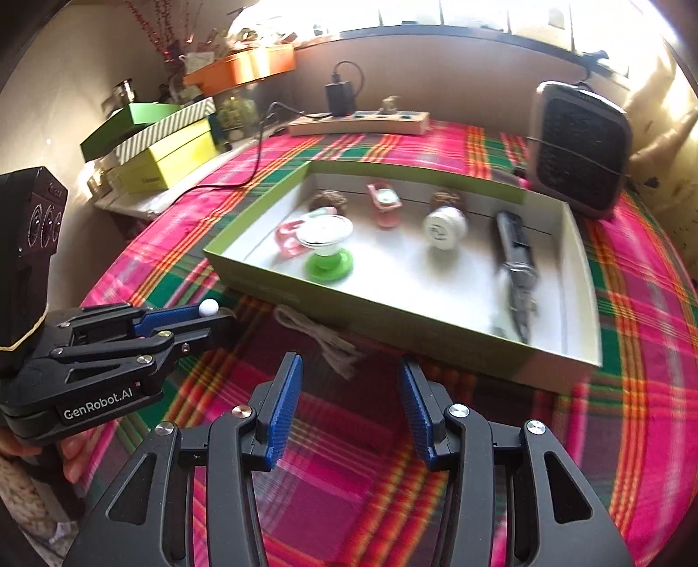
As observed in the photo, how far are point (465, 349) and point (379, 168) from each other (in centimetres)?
17.4

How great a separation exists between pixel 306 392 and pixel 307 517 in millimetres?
66

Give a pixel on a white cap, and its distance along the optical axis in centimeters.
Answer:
(443, 229), 17.0 centimeters

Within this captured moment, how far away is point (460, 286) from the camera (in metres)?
0.160

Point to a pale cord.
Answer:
[321,338]

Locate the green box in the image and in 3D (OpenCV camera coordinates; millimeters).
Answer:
(406, 323), at (27, 14, 118)

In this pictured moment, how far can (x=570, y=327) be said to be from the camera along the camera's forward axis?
11.8 cm

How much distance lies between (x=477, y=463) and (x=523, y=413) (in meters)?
0.079

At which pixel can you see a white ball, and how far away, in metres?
(208, 308), 0.139 metres

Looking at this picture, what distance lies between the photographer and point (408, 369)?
0.337ft

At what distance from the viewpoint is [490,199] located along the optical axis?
18.8cm

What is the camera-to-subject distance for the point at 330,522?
3.44 inches

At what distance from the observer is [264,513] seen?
0.299ft

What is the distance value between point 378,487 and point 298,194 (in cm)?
23.8

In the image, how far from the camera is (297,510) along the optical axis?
3.63 inches

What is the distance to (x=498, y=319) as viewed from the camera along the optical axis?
0.140m

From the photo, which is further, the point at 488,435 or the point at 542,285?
the point at 542,285

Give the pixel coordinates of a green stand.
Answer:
(327,247)

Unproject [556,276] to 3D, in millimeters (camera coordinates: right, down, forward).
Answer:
(151, -12, 151)

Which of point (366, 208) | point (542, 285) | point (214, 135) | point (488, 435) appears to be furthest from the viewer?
point (214, 135)

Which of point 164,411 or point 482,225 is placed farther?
point 482,225

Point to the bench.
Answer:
(633, 393)

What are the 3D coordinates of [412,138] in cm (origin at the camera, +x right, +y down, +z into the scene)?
(9.9, -23.5, 35.0)
